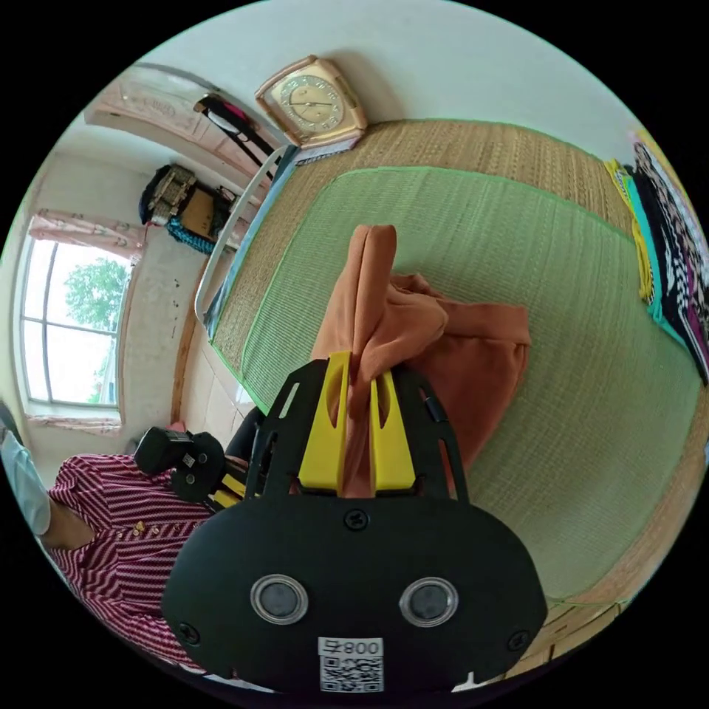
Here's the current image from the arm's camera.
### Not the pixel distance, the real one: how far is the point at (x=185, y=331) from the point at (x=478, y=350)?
305.5 cm

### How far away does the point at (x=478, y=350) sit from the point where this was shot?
23.0 cm

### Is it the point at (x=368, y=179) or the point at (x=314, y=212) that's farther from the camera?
the point at (x=314, y=212)

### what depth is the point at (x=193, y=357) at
216.9 cm

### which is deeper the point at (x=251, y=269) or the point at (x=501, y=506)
the point at (x=251, y=269)

